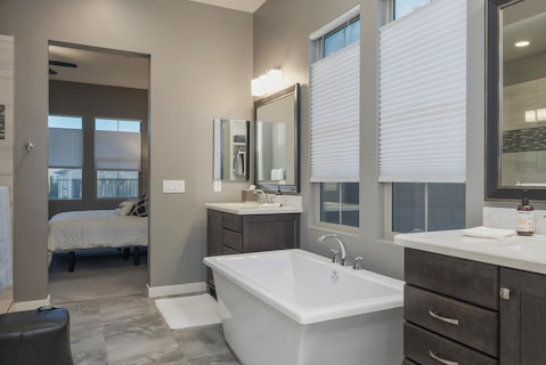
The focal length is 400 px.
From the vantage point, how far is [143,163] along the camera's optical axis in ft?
26.8

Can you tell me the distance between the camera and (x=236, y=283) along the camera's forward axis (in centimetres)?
241

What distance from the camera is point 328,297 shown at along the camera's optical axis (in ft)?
9.06

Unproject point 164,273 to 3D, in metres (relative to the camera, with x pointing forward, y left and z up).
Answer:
(4.26, 1.12, -0.95)

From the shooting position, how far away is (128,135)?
317 inches

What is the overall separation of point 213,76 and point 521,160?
344 centimetres

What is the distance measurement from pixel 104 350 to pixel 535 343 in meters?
2.69

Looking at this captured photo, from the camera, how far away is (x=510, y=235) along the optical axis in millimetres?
1627

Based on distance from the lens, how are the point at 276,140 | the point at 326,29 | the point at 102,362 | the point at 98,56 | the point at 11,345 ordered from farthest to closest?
the point at 98,56
the point at 276,140
the point at 326,29
the point at 102,362
the point at 11,345

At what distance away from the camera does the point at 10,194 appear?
373 centimetres

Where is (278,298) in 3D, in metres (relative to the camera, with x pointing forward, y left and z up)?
(1.98, -0.03, -0.57)

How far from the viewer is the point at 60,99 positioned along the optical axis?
754 cm

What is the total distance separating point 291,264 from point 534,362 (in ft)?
7.03

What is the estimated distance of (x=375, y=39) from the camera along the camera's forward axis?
2.70 metres

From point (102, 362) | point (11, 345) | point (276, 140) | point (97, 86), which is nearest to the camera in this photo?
point (11, 345)

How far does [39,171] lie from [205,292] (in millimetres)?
1981

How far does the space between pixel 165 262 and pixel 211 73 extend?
6.89 ft

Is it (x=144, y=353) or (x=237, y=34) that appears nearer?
(x=144, y=353)

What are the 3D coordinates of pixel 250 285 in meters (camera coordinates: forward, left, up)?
(2.24, 0.12, -0.58)

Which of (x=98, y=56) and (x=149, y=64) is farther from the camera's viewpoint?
(x=98, y=56)

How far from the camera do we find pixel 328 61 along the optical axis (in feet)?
10.6

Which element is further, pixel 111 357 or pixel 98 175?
pixel 98 175

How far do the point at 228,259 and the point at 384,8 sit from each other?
209cm
